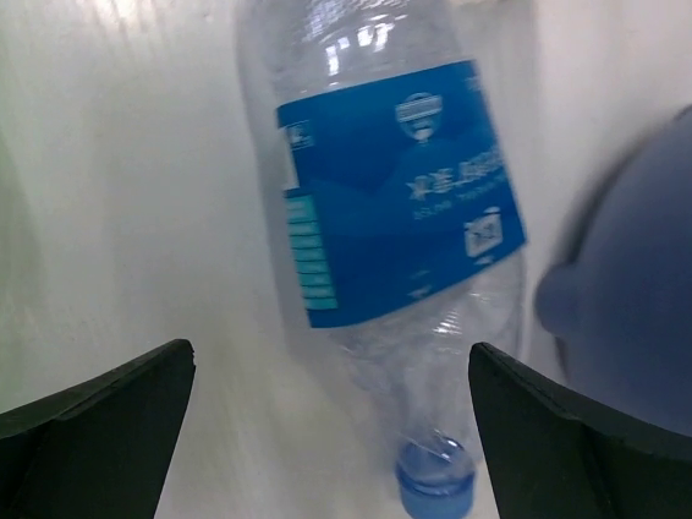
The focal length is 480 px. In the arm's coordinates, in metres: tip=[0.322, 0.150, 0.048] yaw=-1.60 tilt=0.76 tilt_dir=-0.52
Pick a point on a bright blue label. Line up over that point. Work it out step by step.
Bright blue label: pixel (397, 196)
Going straight down, the gripper lands at: (292, 320)
Error right in the image ≈ 0.015 m
Error up in the image ≈ 0.047 m
Image right, in the arm's axes = (cos(yaw), sin(yaw)) = (cos(-1.60), sin(-1.60)) = (-0.029, -1.000)
Image up, in the arm's axes = (-sin(yaw), cos(yaw)) = (1.000, -0.029)
Move = error right · image right + error up · image up = 0.015 · (-0.029, -1.000) + 0.047 · (1.000, -0.029) = (0.047, -0.016) m
Target = tip + move = (0.322, 0.150) + (0.047, -0.016) = (0.369, 0.134) m
Distance to move = √(0.047² + (-0.016)²) = 0.050 m
Lined up already (within 0.02 m)? 0.050 ≥ 0.02, so no
